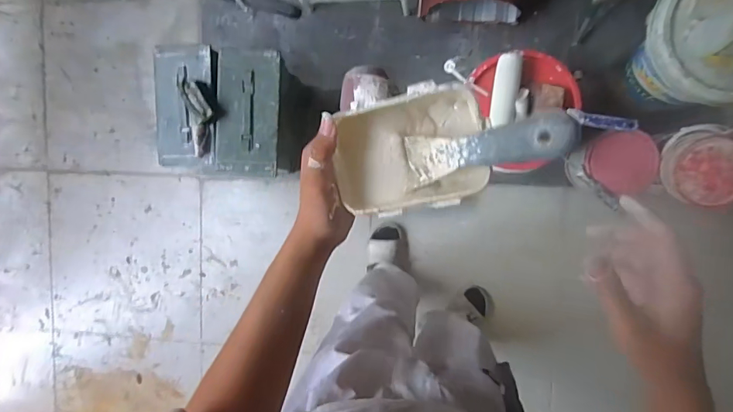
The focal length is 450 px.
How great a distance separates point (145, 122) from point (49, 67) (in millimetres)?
372

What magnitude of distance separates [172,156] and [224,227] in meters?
0.432

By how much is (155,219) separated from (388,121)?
4.518ft

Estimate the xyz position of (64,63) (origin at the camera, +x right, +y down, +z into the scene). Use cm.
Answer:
(-108.8, -51.3, 161.2)

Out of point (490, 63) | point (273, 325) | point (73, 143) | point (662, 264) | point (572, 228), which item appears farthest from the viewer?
point (73, 143)

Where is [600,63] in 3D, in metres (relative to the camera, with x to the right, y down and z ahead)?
(0.629, -0.383, 1.199)

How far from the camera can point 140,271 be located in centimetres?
156.8

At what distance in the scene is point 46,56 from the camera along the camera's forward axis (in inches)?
62.19

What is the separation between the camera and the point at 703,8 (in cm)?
92.0

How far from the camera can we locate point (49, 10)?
1.578m

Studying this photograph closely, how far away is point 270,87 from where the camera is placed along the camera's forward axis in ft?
3.607

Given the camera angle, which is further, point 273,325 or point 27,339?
point 27,339

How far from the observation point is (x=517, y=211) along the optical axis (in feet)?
4.399

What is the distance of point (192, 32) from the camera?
59.03 inches

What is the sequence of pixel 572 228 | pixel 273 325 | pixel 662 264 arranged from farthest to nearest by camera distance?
pixel 572 228 → pixel 273 325 → pixel 662 264

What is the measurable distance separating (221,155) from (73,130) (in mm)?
805

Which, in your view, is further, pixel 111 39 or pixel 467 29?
pixel 111 39

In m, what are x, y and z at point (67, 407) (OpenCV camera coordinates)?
(-1.088, 0.735, 1.629)

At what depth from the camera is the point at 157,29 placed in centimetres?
152.7

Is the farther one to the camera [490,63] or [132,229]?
[132,229]

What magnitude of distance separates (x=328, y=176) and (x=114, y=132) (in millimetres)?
1463

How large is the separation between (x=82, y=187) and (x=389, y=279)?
3.798ft

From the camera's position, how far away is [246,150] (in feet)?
3.620
